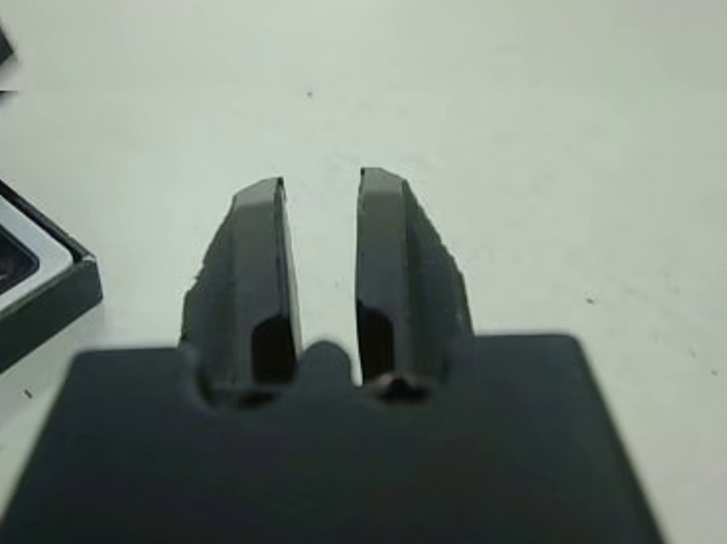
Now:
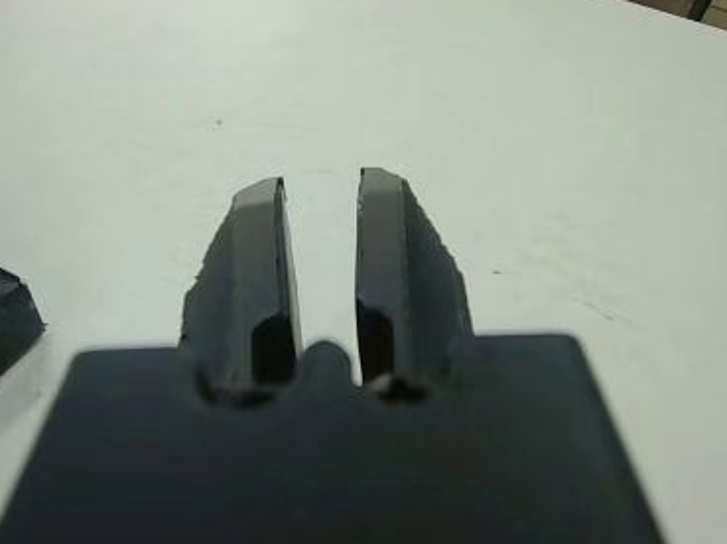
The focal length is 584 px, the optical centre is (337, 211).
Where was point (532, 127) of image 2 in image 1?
[637, 138]
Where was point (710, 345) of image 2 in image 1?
out of view
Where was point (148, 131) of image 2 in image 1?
[235, 93]
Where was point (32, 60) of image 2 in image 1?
[130, 5]
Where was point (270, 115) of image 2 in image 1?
[359, 91]
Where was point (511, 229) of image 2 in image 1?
[600, 250]
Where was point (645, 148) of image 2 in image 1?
out of view
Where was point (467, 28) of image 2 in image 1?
[578, 19]
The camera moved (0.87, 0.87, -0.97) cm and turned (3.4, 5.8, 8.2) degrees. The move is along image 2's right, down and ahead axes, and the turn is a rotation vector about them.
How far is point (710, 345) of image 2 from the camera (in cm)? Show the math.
In image 1: out of view, so can't triangulate
Depth ≈ 22.8 cm
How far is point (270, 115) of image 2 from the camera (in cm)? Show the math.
In image 1: (359, 91)
Lens distortion: small
Without the rotation = (359, 91) rotated by (-3.4, -5.8, -8.2) degrees = (285, 129)
Shift in x = 285 - 270 = 15 px
Pixels from centre = 285 - 337 = -52 px
Depth = (focal length * move right - pixels from centre * move ahead) / shift = (584 * 0.87 - (-52) * (-0.97)) / 15 = (508.08 - 50.44) / 15 = 457.64 / 15 = 30.5 cm
